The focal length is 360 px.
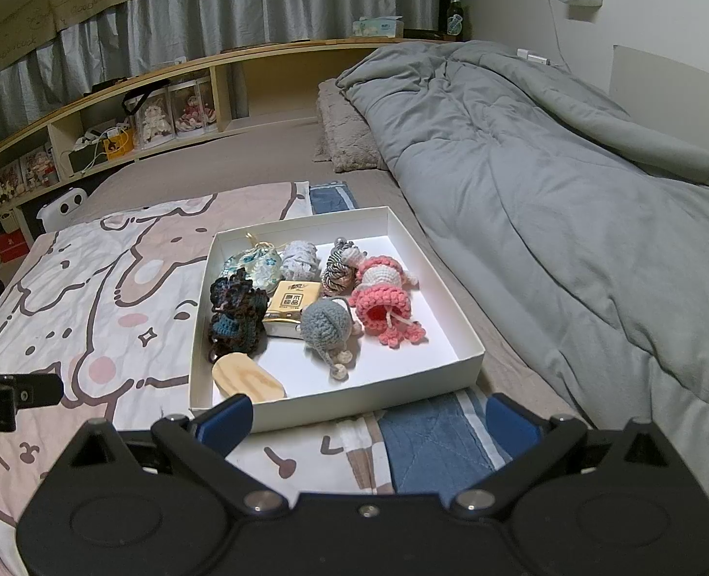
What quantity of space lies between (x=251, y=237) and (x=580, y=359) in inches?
17.88

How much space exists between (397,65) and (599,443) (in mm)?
935

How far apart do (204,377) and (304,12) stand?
1.44m

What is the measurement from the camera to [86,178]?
1084 millimetres

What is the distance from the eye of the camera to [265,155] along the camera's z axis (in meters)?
0.99

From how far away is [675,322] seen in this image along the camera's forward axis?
0.22m

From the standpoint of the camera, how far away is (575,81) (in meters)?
0.69

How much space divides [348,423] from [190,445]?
25.5 centimetres

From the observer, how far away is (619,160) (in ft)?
1.66

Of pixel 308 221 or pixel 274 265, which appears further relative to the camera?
pixel 308 221

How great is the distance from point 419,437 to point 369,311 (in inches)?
5.57

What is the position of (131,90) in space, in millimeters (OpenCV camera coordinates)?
(-827, -735, 999)

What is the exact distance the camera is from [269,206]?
662 millimetres

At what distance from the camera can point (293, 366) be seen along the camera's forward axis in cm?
36.8

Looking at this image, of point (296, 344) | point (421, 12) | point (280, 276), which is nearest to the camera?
point (296, 344)

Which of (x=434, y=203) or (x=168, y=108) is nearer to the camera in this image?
(x=434, y=203)

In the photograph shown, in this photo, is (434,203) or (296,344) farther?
(434,203)

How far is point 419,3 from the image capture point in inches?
46.42

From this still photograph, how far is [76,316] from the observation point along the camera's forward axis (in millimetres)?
446

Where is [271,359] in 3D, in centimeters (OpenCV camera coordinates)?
(-8.9, 7.6, 37.6)

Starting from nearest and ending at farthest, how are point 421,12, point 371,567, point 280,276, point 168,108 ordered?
point 371,567 → point 280,276 → point 168,108 → point 421,12

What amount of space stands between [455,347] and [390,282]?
0.10 metres

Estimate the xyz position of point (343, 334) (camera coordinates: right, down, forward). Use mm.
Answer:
(-11, 45, 346)
